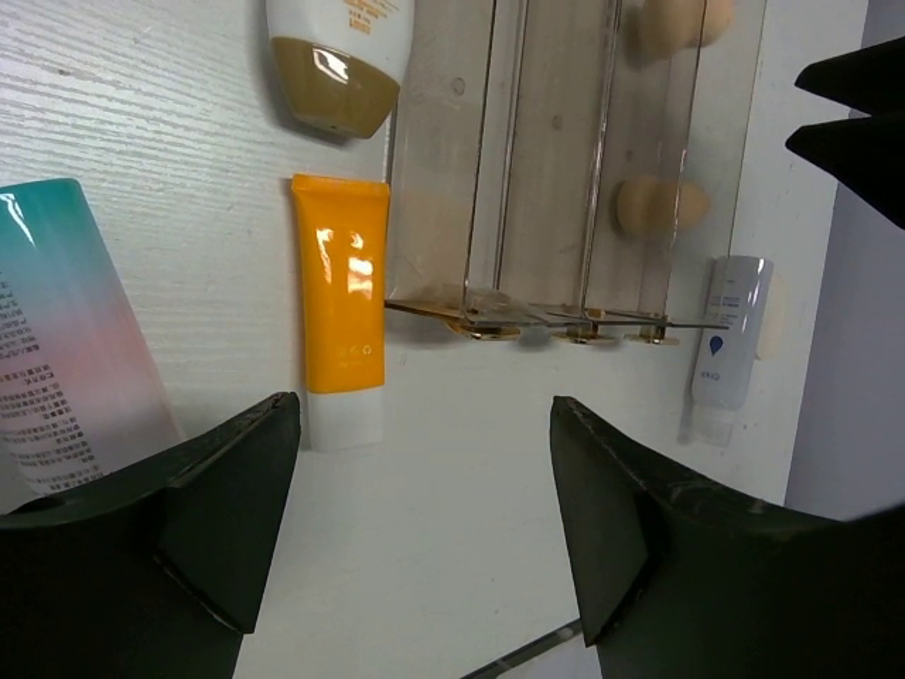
**Measured horizontally, which side edge of the photo is a shorter distance from the gradient tube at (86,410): left or right?
[A] right [B] left**
B

**Sweeping the gradient tube closer to the white bottle at (740,286): fingers go on which side of the gradient tube, right or left, in the camera view?
[A] left [B] right**
A

**If y coordinates were measured upward from the bottom edge of the photo, which of the white bottle at (740,286) or the gradient tube would have the larger y?
[A] the gradient tube [B] the white bottle**
B

**Would the gradient tube have a bigger row number than the white bottle at (740,286) in an image array where row 0 is the top?
[A] no [B] yes**
B

**If someone denied that the gradient tube is farther from the camera than the white bottle at (740,286), would they be wrong or right?
[A] right [B] wrong**
A

